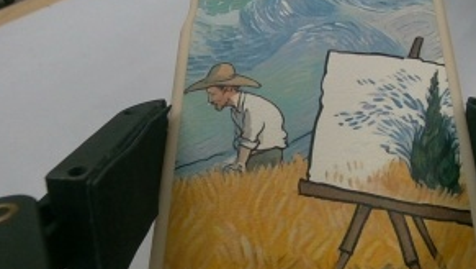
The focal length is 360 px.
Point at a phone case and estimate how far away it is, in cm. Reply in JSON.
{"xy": [319, 199], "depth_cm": 8.1}
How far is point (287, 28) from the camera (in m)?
0.10
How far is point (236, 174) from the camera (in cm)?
8.4
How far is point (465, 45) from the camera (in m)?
0.26
